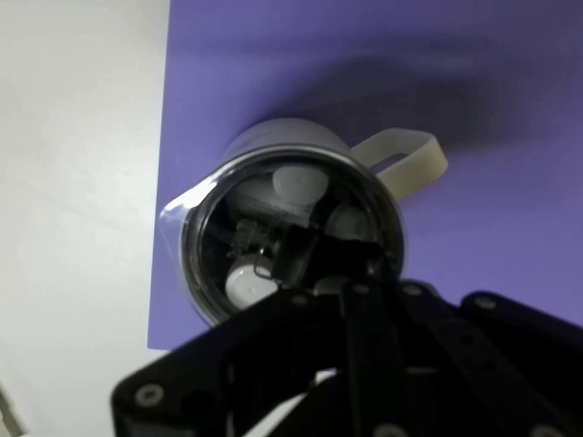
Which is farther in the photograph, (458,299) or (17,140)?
(458,299)

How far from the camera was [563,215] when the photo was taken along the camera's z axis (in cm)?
27.0

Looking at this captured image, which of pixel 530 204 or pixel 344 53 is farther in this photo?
pixel 530 204

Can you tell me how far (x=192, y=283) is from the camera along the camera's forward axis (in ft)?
0.544

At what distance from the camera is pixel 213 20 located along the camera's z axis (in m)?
0.231

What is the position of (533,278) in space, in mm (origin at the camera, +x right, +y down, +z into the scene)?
(152, 38, 283)

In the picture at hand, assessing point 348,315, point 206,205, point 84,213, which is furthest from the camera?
point 84,213

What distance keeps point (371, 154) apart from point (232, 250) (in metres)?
0.103

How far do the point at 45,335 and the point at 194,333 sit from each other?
0.098 m

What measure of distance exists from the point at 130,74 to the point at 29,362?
20.4cm

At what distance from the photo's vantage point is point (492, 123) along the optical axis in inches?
9.90

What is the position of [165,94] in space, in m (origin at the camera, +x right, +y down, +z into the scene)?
(-0.069, -0.068, 0.243)

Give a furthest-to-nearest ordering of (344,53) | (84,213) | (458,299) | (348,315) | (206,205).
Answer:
(458,299) → (84,213) → (344,53) → (206,205) → (348,315)

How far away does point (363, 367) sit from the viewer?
0.287ft

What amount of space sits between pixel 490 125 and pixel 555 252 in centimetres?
9.3

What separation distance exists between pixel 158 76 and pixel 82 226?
102mm

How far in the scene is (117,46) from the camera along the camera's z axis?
235mm

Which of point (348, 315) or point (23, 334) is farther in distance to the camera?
point (23, 334)

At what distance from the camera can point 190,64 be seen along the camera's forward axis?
238 mm

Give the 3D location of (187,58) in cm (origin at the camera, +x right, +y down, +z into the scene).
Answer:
(-5.5, -8.5, 23.7)

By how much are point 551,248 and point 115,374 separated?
29.3 centimetres

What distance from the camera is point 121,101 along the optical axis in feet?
0.802

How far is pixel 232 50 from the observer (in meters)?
0.236
